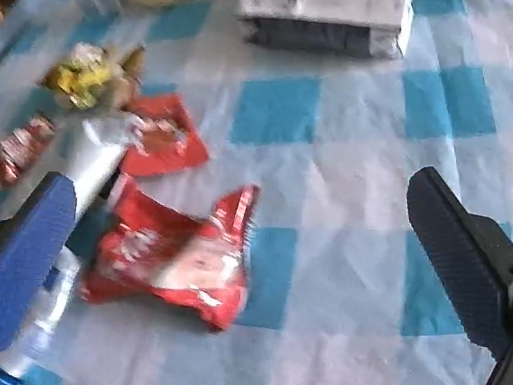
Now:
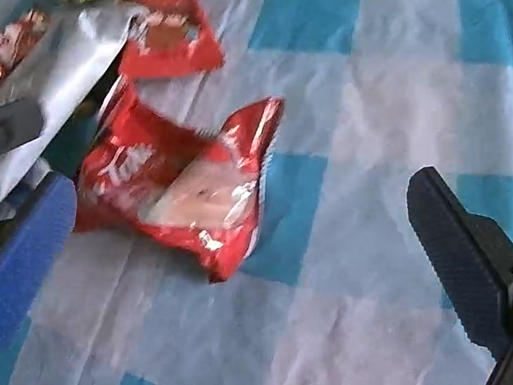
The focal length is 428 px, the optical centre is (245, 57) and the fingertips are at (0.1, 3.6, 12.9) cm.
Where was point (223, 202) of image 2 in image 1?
[216, 269]
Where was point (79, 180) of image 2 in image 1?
[97, 260]
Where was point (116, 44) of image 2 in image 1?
[118, 147]
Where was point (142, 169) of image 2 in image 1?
[149, 248]
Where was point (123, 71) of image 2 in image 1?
[125, 171]
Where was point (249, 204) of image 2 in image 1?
[237, 269]
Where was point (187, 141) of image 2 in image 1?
[184, 224]
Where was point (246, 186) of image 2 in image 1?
[234, 256]
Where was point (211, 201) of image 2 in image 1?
[206, 268]
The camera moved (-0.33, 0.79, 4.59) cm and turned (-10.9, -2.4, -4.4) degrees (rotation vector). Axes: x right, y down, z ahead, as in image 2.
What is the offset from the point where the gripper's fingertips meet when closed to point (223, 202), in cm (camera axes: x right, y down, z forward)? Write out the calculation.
In image 1: (216, 269)
Lens distortion: too large to triangulate
Depth ≈ 14.5 cm
Right of the camera ≈ -0.8 cm
Down from the camera ≈ 5.1 cm
Offset = (right, down, depth) − fingertips = (-0.8, 5.1, 14.5) − (0.1, 3.6, 12.9) = (-0.9, 1.5, 1.6) cm
Between the fingers? no
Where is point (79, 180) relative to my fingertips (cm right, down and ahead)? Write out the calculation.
In image 1: (97, 260)
Lens distortion: too large to triangulate
Depth ≈ 16.1 cm
Right of the camera ≈ -6.8 cm
Down from the camera ≈ 5.0 cm
Offset = (right, down, depth) − fingertips = (-6.8, 5.0, 16.1) − (0.1, 3.6, 12.9) = (-6.9, 1.4, 3.2) cm
Between the fingers? no
